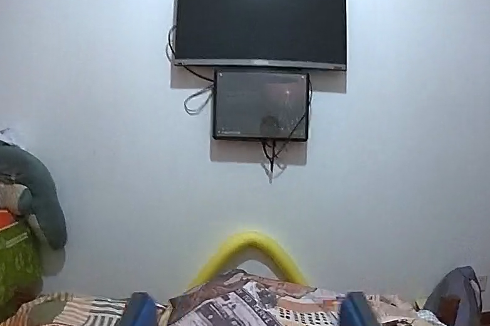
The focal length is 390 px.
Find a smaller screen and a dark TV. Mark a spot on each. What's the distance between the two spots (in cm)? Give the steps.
Smaller screen: at (261, 105), depth ≈ 153.6 cm
Dark TV: at (261, 20), depth ≈ 148.2 cm
Gap across the image ≈ 36.3 cm
Depth gap = 153.6 - 148.2 = 5.4 cm
Straight-line distance = √(gap across the image² + depth gap²) = √(36.3² + 5.4²) = 36.7 cm
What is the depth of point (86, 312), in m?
1.042
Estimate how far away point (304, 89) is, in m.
1.529
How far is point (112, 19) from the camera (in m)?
1.530
